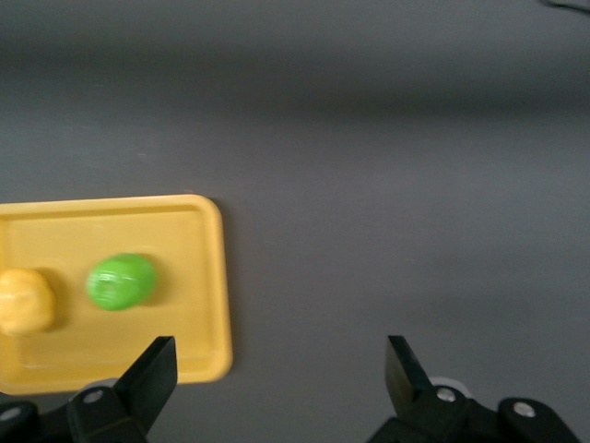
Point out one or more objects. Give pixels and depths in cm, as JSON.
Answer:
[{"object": "apple", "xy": [121, 281], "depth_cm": 45.1}, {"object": "tray", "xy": [111, 226], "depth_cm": 50.1}, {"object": "potato", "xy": [24, 301], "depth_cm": 45.2}]

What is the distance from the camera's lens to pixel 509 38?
19.95 inches

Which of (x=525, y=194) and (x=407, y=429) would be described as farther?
(x=525, y=194)

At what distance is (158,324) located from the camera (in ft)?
1.699

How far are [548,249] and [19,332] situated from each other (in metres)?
0.753

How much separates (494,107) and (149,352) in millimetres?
556

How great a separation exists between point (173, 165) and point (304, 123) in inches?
7.60

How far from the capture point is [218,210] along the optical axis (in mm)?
484

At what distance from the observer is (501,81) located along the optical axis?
512 mm

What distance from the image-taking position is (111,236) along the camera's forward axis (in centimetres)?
50.2

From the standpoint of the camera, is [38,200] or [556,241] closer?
[38,200]

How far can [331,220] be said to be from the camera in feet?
1.697

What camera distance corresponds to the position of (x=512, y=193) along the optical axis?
528mm

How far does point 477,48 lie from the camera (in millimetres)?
506

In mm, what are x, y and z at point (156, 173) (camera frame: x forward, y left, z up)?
(499, 198, 69)

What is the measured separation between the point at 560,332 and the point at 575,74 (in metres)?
0.391

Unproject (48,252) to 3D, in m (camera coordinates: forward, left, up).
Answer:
(0.499, 0.352, -0.042)
